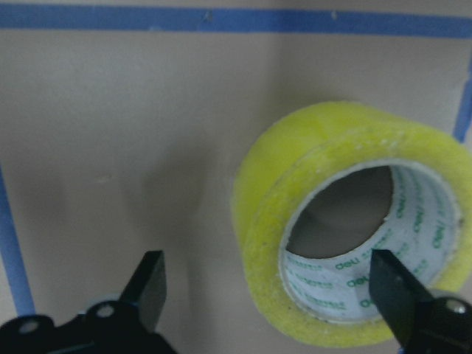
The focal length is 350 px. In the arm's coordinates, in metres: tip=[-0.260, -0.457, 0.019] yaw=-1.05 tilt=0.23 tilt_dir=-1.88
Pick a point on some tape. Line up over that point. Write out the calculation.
Tape: at (313, 298)
Spot straight below the gripper: (266, 259)
Error right in the picture ≈ 0.023 m
Error up in the picture ≈ -0.021 m
Picture right, in the arm's axes = (cos(yaw), sin(yaw)) = (cos(-1.05), sin(-1.05)) = (0.498, -0.867)
Picture up, in the arm's axes = (-sin(yaw), cos(yaw)) = (0.867, 0.498)
Move = error right · picture right + error up · picture up = 0.023 · (0.498, -0.867) + (-0.021) · (0.867, 0.498) = (-0.007, -0.030) m
New position = tip + move = (-0.260, -0.457) + (-0.007, -0.030) = (-0.267, -0.487) m
Length of the move = √((-0.007)² + (-0.030)²) = 0.031 m
Lined up before the move (within 0.02 m)? 0.031 ≥ 0.02, so no
